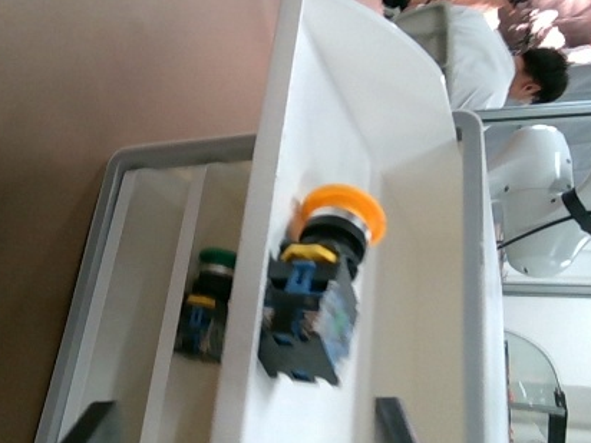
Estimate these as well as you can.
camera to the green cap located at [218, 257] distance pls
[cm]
39.6 cm or so.
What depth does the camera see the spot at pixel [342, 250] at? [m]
Roughly 0.214 m from the viewpoint.
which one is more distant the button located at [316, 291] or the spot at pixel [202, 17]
The spot at pixel [202, 17] is the more distant one.
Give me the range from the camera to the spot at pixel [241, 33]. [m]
Maybe 0.684 m.
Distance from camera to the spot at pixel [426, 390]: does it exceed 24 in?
No
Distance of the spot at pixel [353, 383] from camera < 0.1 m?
No
